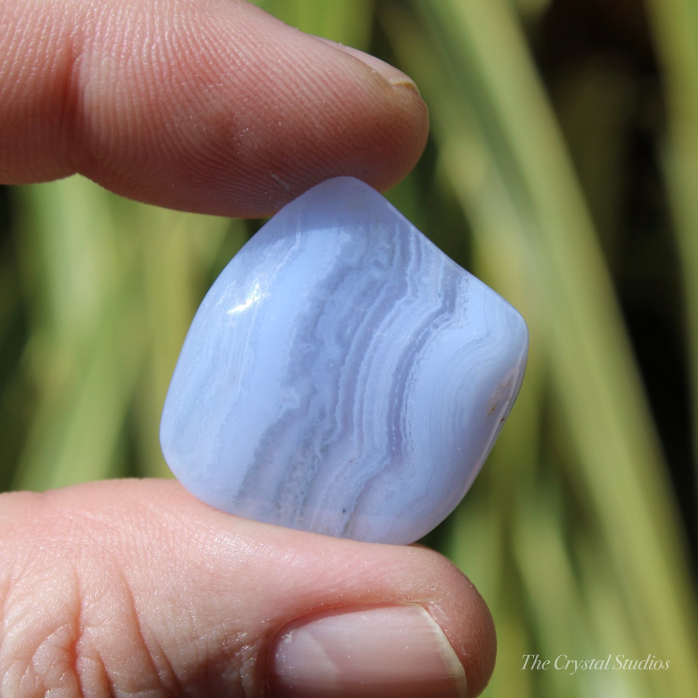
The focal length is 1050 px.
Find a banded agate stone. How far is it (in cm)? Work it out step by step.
Pixel: (342, 376)
Edge pixels: (199, 498), (462, 269)
Size in pixels = √((462 − 199)² + (498 − 269)²) = 349 px
Physical size ≈ 2.7 cm
Distance = focal length × physical size ÷ size in pixels = 1050 × 2.7 ÷ 349 = 8.1 cm
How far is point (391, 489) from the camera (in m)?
0.082
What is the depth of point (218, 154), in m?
0.087
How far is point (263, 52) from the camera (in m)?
0.085
